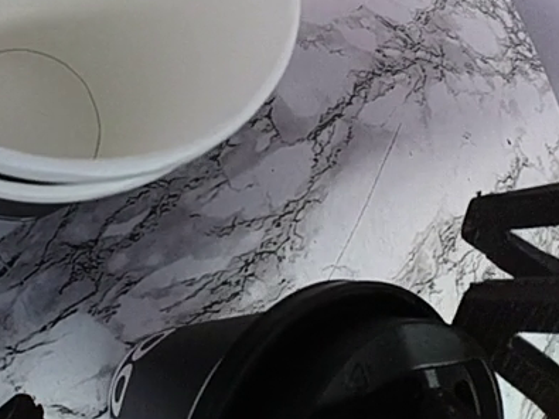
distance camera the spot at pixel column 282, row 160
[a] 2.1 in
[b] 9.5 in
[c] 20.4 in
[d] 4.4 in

b

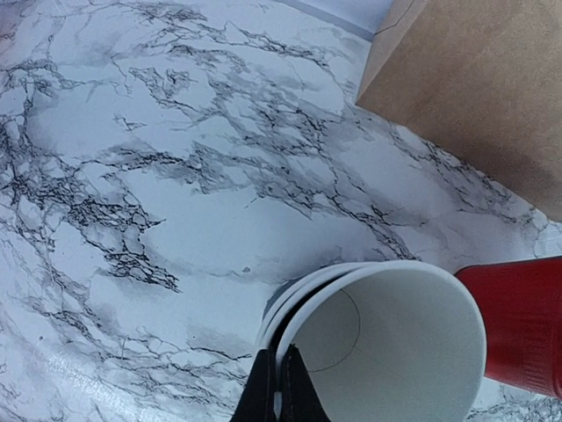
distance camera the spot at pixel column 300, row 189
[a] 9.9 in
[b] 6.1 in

a

